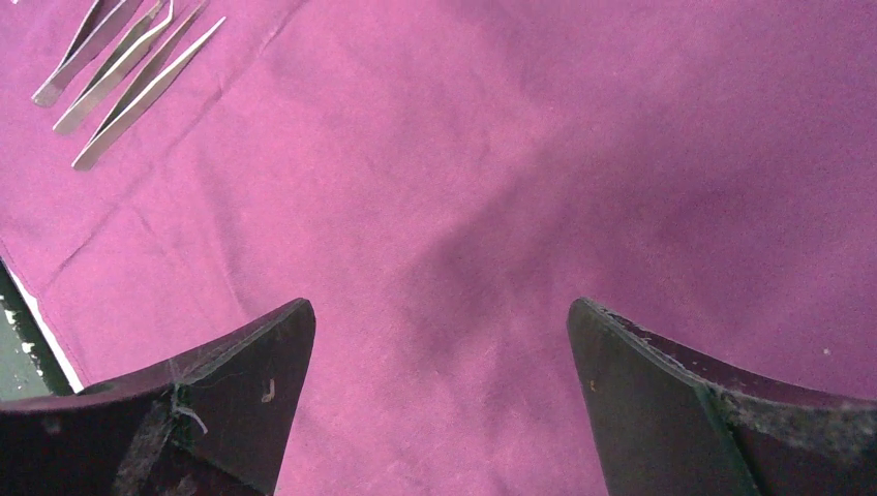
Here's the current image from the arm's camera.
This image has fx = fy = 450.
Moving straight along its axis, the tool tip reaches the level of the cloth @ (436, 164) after 3.3 inches.
